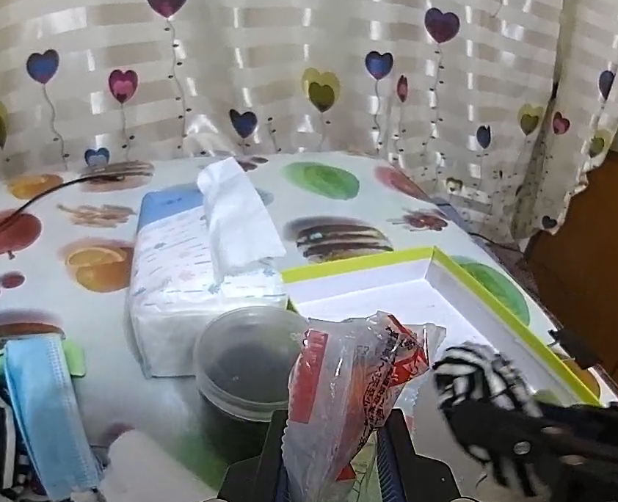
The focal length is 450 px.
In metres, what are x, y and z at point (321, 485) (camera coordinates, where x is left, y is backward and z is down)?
(-0.002, -0.087, 0.050)

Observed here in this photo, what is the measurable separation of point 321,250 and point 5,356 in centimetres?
28.7

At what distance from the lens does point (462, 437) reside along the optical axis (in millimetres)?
172

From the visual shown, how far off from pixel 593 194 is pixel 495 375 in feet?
3.154

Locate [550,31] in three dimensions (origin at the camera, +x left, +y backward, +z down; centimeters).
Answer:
(-47.7, -74.9, -46.3)

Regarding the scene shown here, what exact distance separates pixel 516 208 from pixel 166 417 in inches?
39.46

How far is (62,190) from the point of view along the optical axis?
0.460 meters

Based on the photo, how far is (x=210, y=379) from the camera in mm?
200

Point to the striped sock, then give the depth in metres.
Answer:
(475, 377), 0.182 metres

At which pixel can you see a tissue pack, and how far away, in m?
[196, 278], 0.244 m

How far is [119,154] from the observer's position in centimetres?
60.9

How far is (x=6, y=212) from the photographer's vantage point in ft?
1.350

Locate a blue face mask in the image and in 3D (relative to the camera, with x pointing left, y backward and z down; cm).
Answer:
(45, 417), at (13.2, -18.5, 7.8)

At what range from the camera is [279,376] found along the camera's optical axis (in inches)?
8.17

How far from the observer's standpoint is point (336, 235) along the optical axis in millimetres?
439

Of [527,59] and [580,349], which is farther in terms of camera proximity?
[527,59]

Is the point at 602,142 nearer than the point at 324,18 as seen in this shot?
No

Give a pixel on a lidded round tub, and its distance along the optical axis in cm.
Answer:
(255, 370), 20.8 cm

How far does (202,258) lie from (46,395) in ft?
0.379

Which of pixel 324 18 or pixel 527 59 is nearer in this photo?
pixel 324 18

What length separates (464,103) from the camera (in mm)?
795
